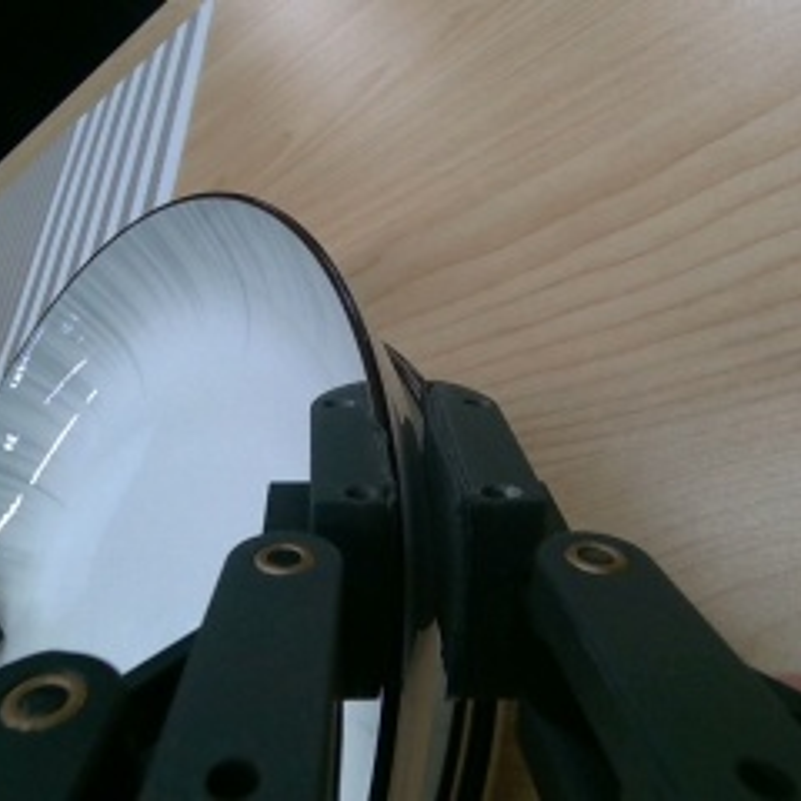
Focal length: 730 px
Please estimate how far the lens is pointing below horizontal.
around 45 deg
